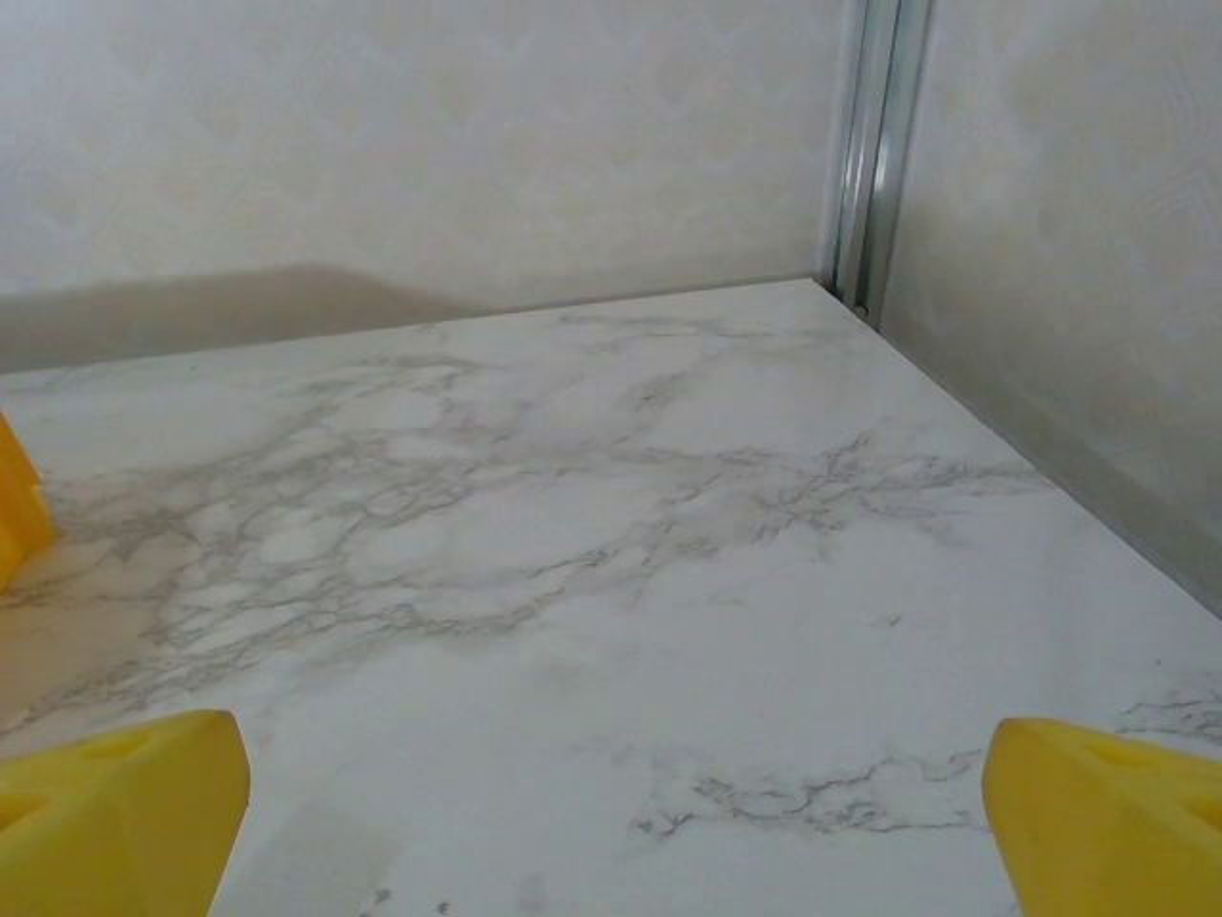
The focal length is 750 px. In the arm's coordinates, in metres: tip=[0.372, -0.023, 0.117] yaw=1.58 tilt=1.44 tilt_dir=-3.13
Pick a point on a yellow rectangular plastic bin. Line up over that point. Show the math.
Yellow rectangular plastic bin: pixel (27, 530)
Going straight down, the gripper lands: below the picture
Gap right in the picture: about -0.228 m
Gap up in the picture: about 0.166 m
Picture right, in the arm's axes = (cos(yaw), sin(yaw)) = (cos(1.58), sin(1.58)) = (-0.009, 1.000)
Picture up, in the arm's axes = (-sin(yaw), cos(yaw)) = (-1.000, -0.009)
Move = gap right * picture right + gap up * picture up = -0.228 * (-0.009, 1.000) + 0.166 * (-1.000, -0.009) = (-0.164, -0.229) m
New position = tip + move = (0.372, -0.023) + (-0.164, -0.229) = (0.208, -0.252) m
Length of the move = sqrt((-0.164)^2 + (-0.229)^2) = 0.282 m
Lined up already (within 0.02 m)? 0.282 >= 0.02, so no
